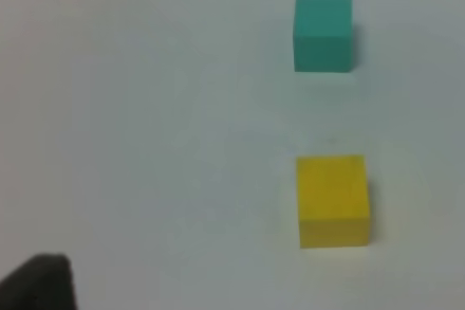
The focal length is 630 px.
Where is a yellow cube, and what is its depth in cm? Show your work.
Pixel: (333, 199)
Opposite edges: (332, 155), (336, 246)
Apparent size = √((336 - 332)² + (246 - 155)²) = 91 px
Real size ≈ 5.2 cm
Depth = focal length × real size / apparent size = 630 × 5.2 / 91 = 36.0 cm
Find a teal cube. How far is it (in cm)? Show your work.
Pixel: (324, 33)
Opposite edges: (293, 33), (353, 33)
Apparent size = 353 - 293 = 60 px
Real size ≈ 4.1 cm
Depth = focal length × real size / apparent size = 630 × 4.1 / 60 = 43.0 cm
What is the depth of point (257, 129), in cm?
42.9
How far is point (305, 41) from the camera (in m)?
0.435
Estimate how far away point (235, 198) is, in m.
0.396
